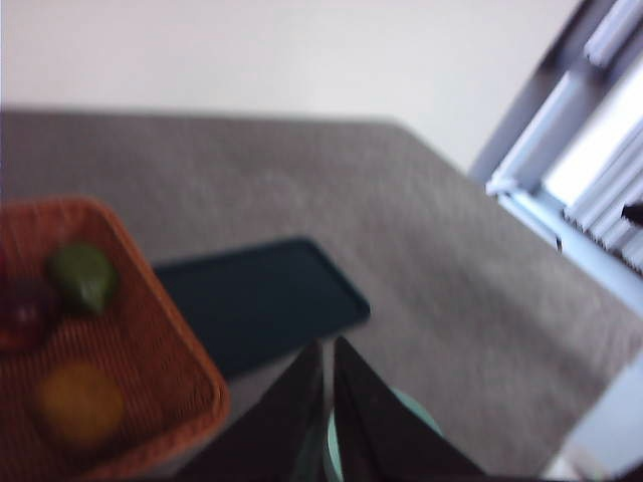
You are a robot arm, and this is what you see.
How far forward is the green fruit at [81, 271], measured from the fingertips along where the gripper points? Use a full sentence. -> Along the gripper's pointing direction, the green fruit at [81, 271] lies ahead of the fingertips by 0.269 m.
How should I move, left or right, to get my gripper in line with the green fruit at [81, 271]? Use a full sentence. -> Relative to the gripper, the green fruit at [81, 271] is on the left.
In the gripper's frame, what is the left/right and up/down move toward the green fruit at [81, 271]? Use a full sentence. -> The alignment correction needed for the green fruit at [81, 271] in the gripper frame is 0.222 m left and 0.098 m down.
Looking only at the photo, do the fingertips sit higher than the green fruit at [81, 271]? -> No.
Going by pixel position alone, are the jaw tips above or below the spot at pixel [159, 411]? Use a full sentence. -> In the photo, the jaw tips are above the spot at pixel [159, 411].
